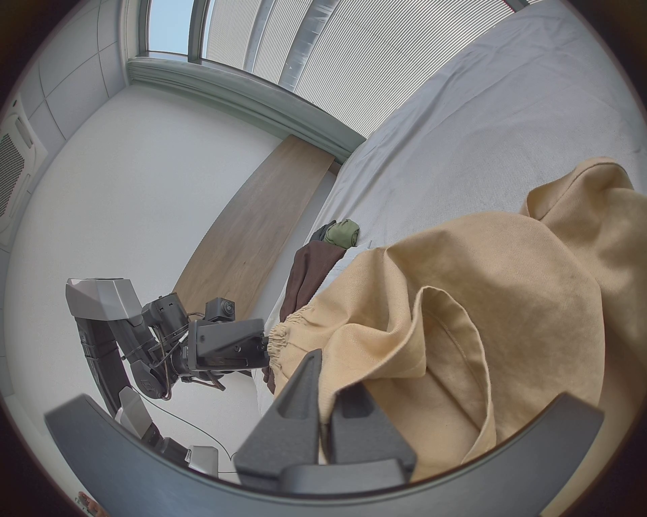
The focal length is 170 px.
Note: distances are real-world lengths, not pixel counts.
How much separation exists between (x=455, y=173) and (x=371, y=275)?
8.68 inches

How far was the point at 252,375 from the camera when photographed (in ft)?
2.102

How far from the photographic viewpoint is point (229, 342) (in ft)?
0.437

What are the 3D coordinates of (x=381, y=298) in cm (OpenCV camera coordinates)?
(4.0, 2.7, 11.6)

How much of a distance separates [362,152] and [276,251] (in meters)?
0.711

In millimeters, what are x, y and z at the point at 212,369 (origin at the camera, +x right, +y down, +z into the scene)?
(-108, 109, 136)

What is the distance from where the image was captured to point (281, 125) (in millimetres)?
1054

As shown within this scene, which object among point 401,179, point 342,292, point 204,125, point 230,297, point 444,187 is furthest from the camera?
point 204,125

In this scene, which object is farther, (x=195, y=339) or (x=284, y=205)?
(x=284, y=205)

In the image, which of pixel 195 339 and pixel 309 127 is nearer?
pixel 195 339

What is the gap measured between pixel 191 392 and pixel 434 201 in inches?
44.48

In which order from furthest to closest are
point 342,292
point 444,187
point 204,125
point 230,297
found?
point 204,125 > point 230,297 > point 444,187 > point 342,292

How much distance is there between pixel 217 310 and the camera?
0.196m

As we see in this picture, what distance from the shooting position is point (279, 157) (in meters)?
1.047

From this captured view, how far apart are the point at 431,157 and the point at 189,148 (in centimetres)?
135.2

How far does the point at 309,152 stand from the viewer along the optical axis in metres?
1.141

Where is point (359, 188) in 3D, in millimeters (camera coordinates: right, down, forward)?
(125, -238, 561)

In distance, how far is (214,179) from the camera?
90.2cm

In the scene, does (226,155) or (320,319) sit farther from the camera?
(226,155)

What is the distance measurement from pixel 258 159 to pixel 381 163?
3.027 feet

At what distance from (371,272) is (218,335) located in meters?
0.144

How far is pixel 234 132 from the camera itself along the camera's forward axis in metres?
1.030

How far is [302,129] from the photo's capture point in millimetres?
1040
